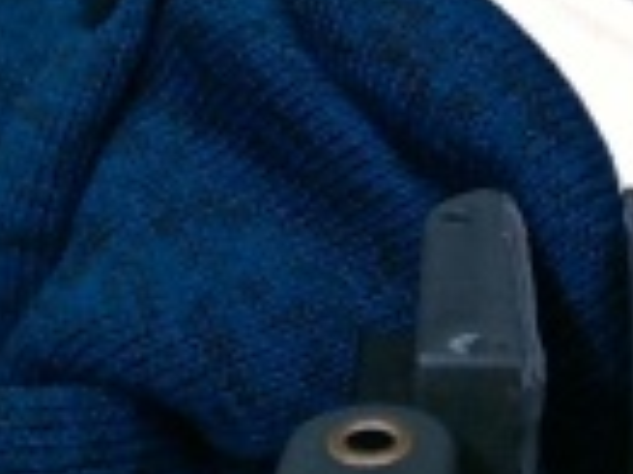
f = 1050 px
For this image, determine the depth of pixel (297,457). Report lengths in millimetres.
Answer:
64 millimetres
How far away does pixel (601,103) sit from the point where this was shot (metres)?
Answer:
0.380 metres
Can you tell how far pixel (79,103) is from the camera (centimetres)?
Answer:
10.7 centimetres
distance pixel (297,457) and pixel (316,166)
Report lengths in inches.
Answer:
1.6 inches
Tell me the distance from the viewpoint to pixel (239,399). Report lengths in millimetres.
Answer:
93 millimetres
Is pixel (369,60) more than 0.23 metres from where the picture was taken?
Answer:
No
